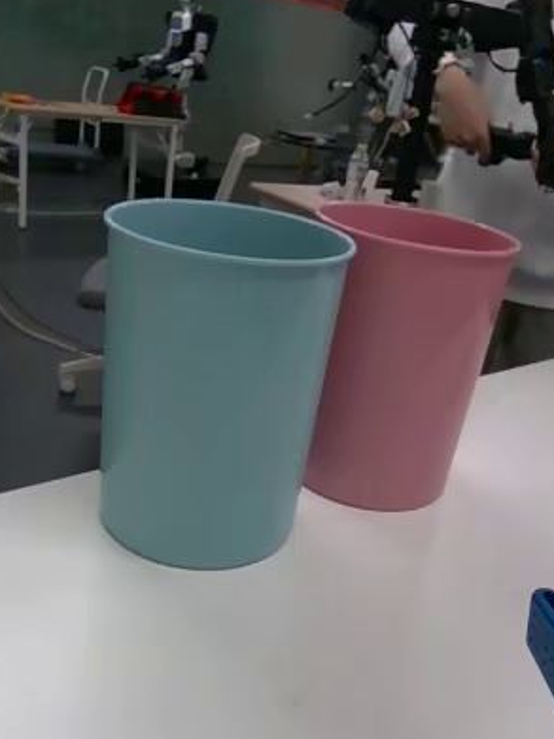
distance the spot at pixel (284, 511) and the light blue bin at (218, 373)
Answer:
12.8 cm
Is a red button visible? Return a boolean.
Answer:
false
What is the depth value of the spot at pixel (324, 590)?
Answer:
46.6 cm
Find the pink bin. Give the pixel, then the depth in centimetres.
Answer:
(403, 373), 52.1 cm
Guess how far the spot at pixel (148, 382) is from the lens.
Answer:
41.7 cm
